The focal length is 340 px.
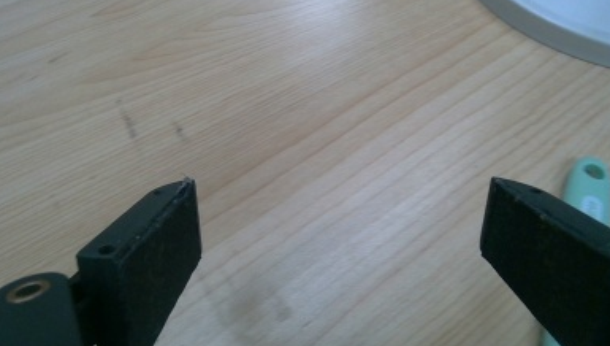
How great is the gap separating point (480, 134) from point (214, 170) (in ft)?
0.406

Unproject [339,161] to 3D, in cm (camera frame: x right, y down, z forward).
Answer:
(1.6, -0.5, 15.5)

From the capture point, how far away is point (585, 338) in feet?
0.217

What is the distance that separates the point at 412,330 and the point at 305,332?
0.123 ft

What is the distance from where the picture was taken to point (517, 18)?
0.192 m

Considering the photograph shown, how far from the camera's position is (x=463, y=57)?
184mm

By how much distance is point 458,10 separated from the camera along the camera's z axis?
205mm

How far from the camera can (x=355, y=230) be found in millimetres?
138

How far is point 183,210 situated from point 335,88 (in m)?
0.116

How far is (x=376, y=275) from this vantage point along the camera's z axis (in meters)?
0.129

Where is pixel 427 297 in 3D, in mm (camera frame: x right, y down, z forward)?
(44, 45, 124)

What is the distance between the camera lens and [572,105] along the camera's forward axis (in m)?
0.166

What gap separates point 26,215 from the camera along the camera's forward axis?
147mm

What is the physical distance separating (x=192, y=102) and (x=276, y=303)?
0.357 feet

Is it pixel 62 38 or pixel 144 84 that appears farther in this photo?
pixel 62 38

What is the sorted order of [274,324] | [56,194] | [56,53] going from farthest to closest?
1. [56,53]
2. [56,194]
3. [274,324]

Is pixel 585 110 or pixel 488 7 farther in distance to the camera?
pixel 488 7

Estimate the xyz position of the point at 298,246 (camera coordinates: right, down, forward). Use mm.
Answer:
(-3, 29, 136)

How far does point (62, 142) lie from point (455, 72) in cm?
20.1

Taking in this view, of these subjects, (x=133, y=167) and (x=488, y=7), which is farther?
(x=488, y=7)

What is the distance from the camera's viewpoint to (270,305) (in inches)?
4.91

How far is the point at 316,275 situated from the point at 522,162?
10.4 centimetres

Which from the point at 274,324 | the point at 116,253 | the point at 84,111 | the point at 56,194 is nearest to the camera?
the point at 116,253
